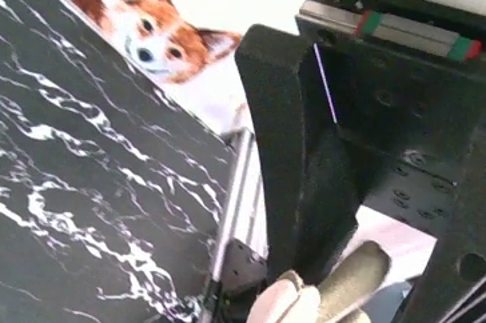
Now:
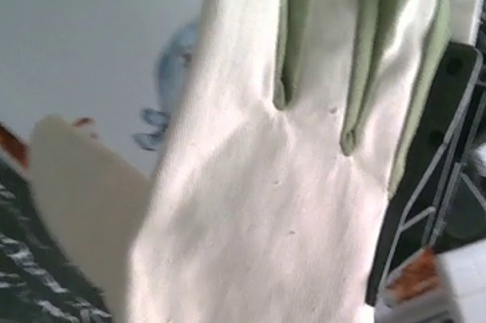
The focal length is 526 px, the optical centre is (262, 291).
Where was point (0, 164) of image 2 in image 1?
[69, 18]
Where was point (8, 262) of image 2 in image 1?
[88, 127]
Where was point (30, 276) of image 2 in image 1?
[111, 143]
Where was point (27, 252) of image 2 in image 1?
[103, 118]
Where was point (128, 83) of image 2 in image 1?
out of view
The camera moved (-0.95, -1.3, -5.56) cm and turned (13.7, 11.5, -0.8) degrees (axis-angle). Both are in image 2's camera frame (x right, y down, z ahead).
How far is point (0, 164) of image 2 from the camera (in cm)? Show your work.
In image 1: (69, 18)
Lens distortion: small
Corrected for the turn = (69, 18) rotated by (-13.7, -11.5, 0.8) degrees = (-34, 142)
Disparity in x = -34 - 0 = -34 px
Pixels from centre = -34 - 262 = -296 px
Depth = (focal length × move right - pixels from centre × move ahead) / disparity = (526 × (-0.95) - (-296) × (-5.56)) / (-34) = (-499.7 - 1645.76) / (-34) = -2145.46 / (-34) = 63.1 cm
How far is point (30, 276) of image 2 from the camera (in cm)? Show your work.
In image 1: (111, 143)
Lens distortion: small
Corrected for the turn = (111, 143) rotated by (-13.7, -11.5, 0.8) degrees = (-2, 264)
Disparity in x = -2 - 30 = -32 px
Pixels from centre = -2 - 262 = -264 px
Depth = (focal length × move right - pixels from centre × move ahead) / disparity = (526 × (-0.95) - (-264) × (-5.56)) / (-32) = (-499.7 - 1467.84) / (-32) = -1967.54 / (-32) = 61.5 cm
